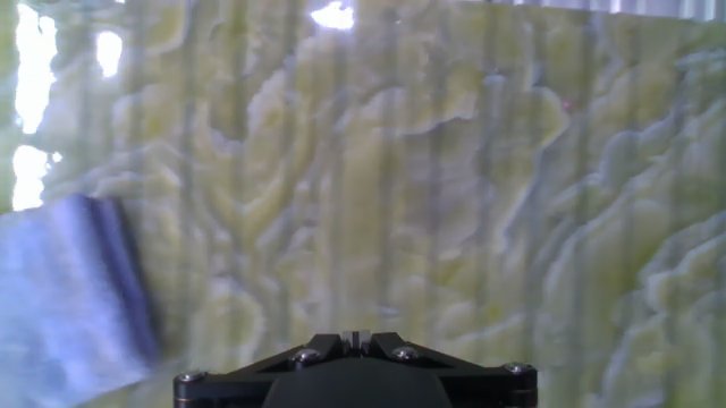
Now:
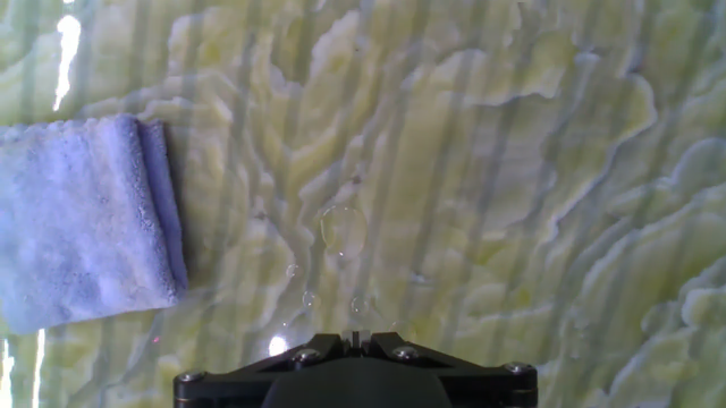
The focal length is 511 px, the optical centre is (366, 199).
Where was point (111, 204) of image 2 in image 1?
[71, 282]
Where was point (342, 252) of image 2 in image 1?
[307, 296]
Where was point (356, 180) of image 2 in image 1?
[309, 223]
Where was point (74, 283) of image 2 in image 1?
[42, 373]
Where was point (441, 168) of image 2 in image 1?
[387, 198]
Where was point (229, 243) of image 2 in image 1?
[194, 307]
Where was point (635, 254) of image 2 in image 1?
[586, 249]
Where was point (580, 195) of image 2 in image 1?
[520, 202]
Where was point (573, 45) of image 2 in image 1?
[479, 71]
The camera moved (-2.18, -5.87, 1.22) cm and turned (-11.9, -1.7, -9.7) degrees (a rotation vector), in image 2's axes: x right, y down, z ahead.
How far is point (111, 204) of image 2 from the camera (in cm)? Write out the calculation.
Match in image 1: (71, 282)
Lens distortion: small
Without the rotation = (71, 282) rotated by (11.9, 1.7, 9.7) degrees = (91, 127)
Parallax in y = 127 - 204 = -77 px
Pixels from centre = 127 - 199 = -72 px
Depth = (focal length × move down - pixels from centre × move ahead) / parallax = (511 × (-5.87) - (-72) × 1.22) / (-77) = (-2999.57 - (-87.84)) / (-77) = -2911.73 / (-77) = 37.8 cm
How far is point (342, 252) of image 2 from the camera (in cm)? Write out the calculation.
Match in image 1: (307, 296)
Lens distortion: small
Without the rotation = (307, 296) rotated by (11.9, 1.7, 9.7) degrees = (317, 179)
Parallax in y = 179 - 252 = -73 px
Pixels from centre = 179 - 199 = -20 px
Depth = (focal length × move down - pixels from centre × move ahead) / parallax = (511 × (-5.87) - (-20) × 1.22) / (-73) = (-2999.57 - (-24.4)) / (-73) = -2975.17 / (-73) = 40.8 cm
